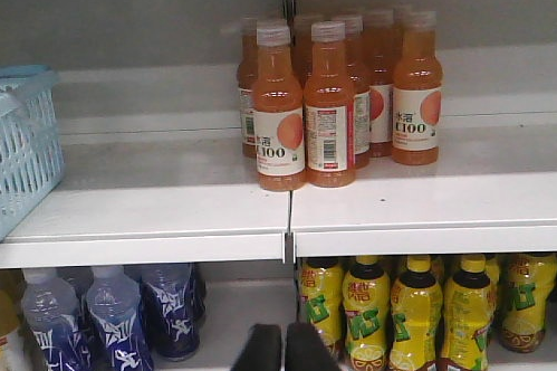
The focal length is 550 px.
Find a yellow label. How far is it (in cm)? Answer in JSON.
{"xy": [414, 305], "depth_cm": 72.2}
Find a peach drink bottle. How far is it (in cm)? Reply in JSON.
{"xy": [330, 87], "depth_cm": 65.8}
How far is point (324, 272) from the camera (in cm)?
77.4
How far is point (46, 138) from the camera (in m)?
0.719
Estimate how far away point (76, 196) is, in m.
0.731
